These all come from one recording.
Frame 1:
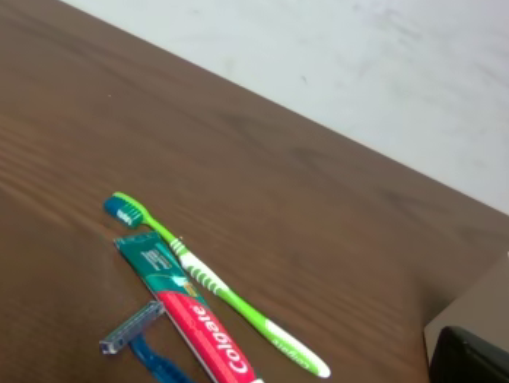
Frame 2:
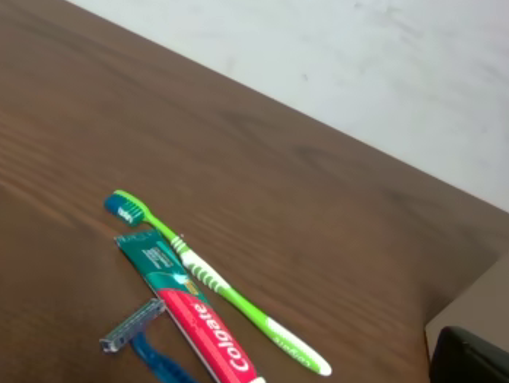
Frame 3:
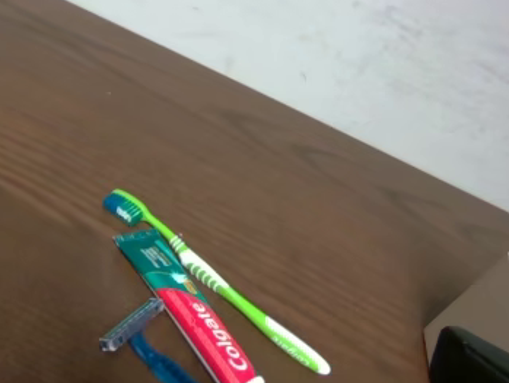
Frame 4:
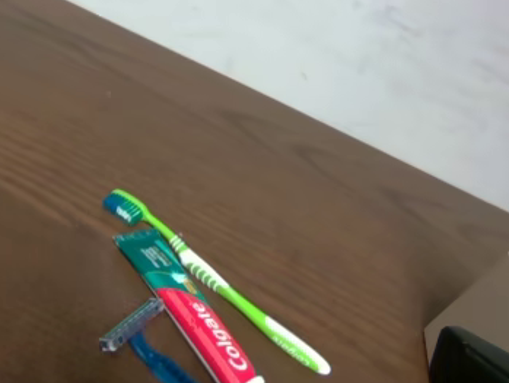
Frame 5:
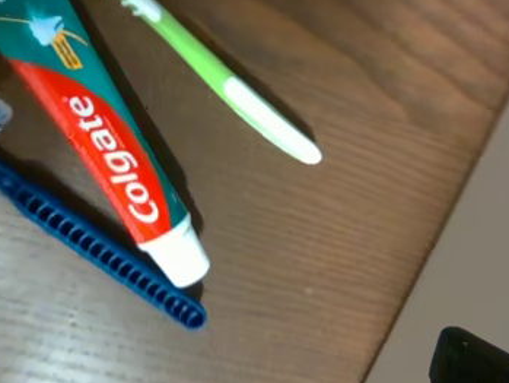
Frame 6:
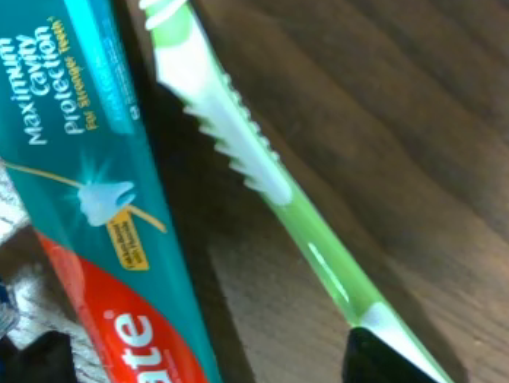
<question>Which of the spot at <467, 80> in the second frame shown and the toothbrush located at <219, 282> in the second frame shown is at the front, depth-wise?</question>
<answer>toothbrush located at <219, 282> in the second frame shown</answer>
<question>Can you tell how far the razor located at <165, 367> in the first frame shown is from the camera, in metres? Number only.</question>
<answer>0.251</answer>
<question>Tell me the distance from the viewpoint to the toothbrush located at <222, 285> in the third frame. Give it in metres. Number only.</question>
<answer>0.312</answer>
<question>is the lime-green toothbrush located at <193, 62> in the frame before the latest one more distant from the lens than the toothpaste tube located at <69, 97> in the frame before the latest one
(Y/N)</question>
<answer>Y.</answer>
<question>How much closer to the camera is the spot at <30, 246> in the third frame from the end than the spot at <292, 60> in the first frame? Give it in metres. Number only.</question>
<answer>0.304</answer>
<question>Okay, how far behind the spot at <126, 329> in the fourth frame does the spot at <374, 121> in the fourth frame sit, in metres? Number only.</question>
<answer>0.353</answer>
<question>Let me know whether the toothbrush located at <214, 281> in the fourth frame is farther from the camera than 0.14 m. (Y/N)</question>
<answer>Y.</answer>
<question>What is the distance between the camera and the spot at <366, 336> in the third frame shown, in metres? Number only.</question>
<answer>0.351</answer>
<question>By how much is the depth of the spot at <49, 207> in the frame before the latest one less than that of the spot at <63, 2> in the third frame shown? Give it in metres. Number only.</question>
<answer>0.404</answer>
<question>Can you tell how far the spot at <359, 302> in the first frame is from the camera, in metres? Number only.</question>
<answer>0.380</answer>
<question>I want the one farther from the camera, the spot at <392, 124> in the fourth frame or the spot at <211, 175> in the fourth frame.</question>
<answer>spot at <392, 124> in the fourth frame</answer>
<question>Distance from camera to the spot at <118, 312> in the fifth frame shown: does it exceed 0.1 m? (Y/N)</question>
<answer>Y.</answer>
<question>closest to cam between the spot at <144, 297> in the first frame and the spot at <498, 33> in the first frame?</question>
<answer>spot at <144, 297> in the first frame</answer>
